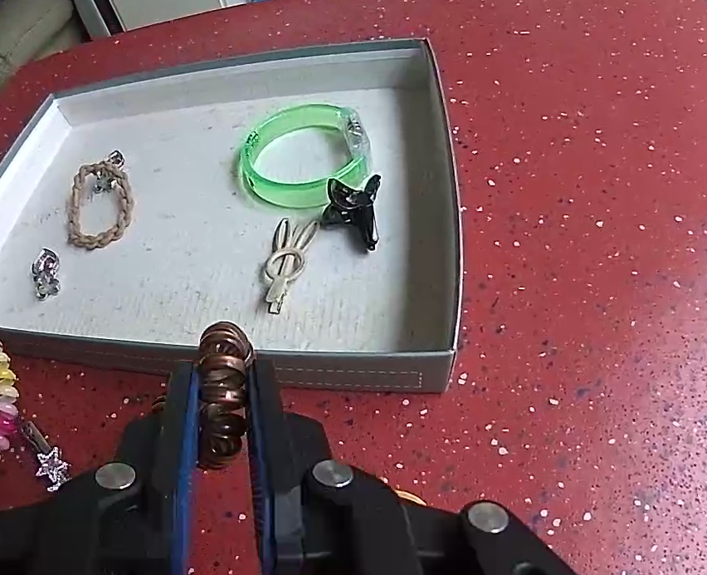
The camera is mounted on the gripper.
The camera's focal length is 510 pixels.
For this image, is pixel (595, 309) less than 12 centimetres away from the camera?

no

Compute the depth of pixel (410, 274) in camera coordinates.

23.7 centimetres

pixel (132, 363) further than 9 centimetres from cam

yes

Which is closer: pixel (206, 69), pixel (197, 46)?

pixel (206, 69)

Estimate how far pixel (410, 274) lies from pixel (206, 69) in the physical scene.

20.4 centimetres

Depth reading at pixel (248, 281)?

24.5 centimetres

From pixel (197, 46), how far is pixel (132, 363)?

31.7 centimetres

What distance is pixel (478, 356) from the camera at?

21.4 centimetres

